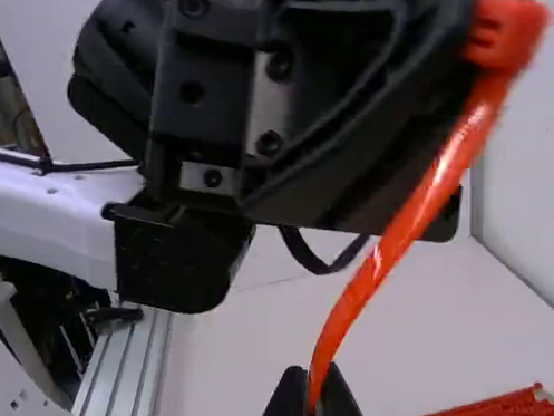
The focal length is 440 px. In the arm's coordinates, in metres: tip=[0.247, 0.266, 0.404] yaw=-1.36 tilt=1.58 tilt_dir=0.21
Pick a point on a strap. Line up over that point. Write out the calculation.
Strap: pixel (397, 238)
Where the gripper would land: below the picture
Gap right in the picture ≈ 0.019 m
Gap up in the picture ≈ -0.011 m (measured in the arm's xy plane; from this camera angle, the point appears above the landing spot)
Picture right, in the arm's axes = (cos(yaw), sin(yaw)) = (cos(-1.36), sin(-1.36)) = (0.209, -0.978)
Picture up, in the arm's axes = (-sin(yaw), cos(yaw)) = (0.978, 0.209)
Move = gap right × picture right + gap up × picture up = 0.019 × (0.209, -0.978) + (-0.011) × (0.978, 0.209) = (-0.007, -0.021) m
Goal = tip + move = (0.247, 0.266) + (-0.007, -0.021) = (0.240, 0.245) m
Length of the move = √((-0.007)² + (-0.021)²) = 0.022 m
Lined up before the move (within 0.02 m)? 0.022 ≥ 0.02, so no
